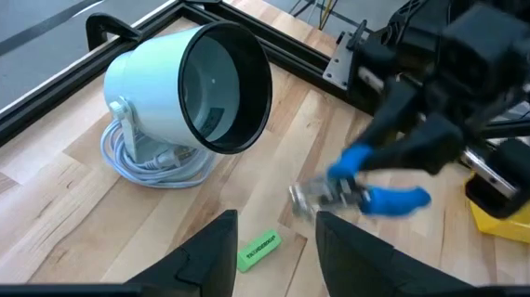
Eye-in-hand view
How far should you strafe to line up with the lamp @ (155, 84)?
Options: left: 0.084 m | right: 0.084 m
left: 0.084 m
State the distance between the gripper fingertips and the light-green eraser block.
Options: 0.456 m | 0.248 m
0.248 m
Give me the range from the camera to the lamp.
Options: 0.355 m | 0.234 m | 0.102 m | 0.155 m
0.234 m
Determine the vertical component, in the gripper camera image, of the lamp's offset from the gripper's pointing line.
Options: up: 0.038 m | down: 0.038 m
up: 0.038 m
